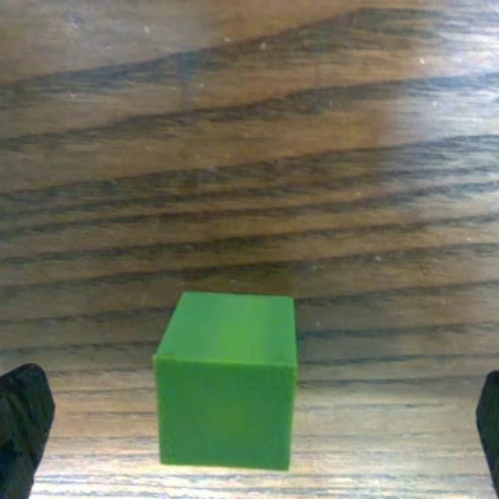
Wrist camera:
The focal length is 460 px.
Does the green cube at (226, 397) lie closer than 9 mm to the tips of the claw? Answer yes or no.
No.
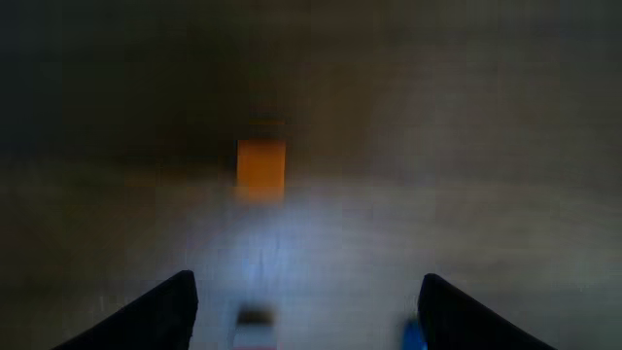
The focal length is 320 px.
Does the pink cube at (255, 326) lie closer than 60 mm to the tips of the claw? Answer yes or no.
No.
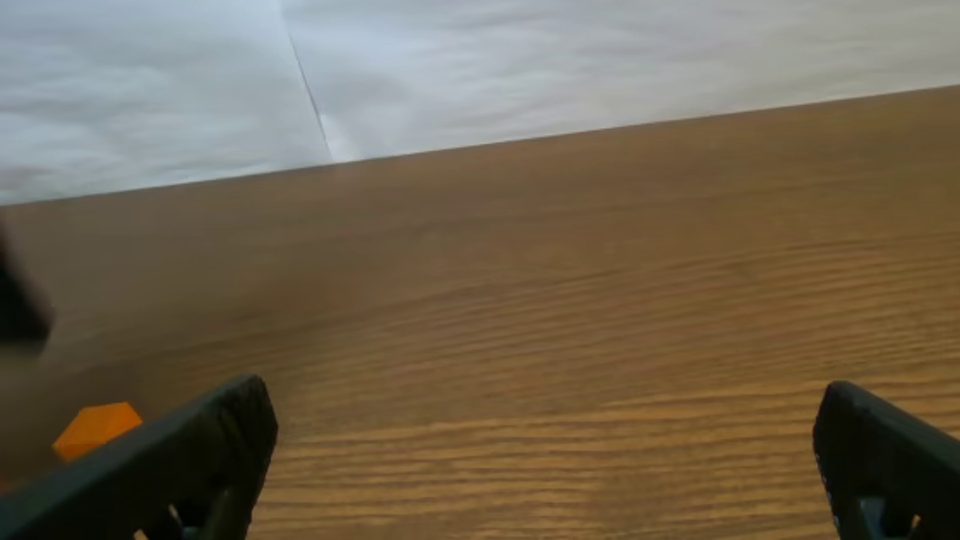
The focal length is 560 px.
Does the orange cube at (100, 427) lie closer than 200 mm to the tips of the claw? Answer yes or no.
No.
